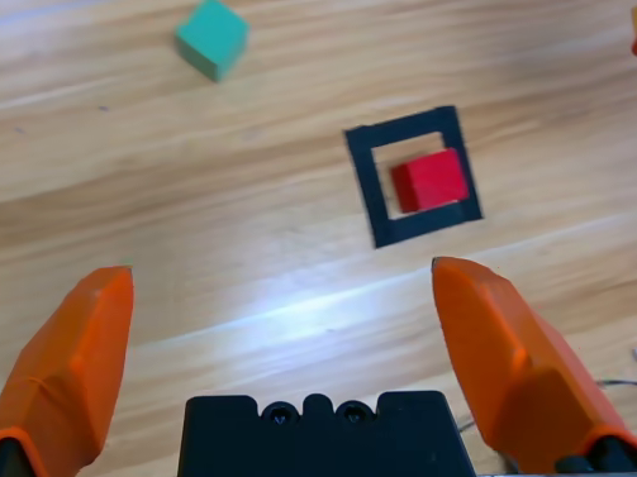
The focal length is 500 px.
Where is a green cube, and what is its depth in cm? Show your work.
Location: (210, 39)
Edges: (191, 63), (234, 13)
Size in pixels = √((234 − 191)² + (63 − 13)²) = 66 px
Actual size ≈ 5.0 cm
Depth = focal length × actual size ÷ size in pixels = 500 × 5.0 ÷ 66 = 37.9 cm
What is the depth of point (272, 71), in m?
0.415
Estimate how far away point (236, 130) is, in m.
0.411
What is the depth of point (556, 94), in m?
0.436
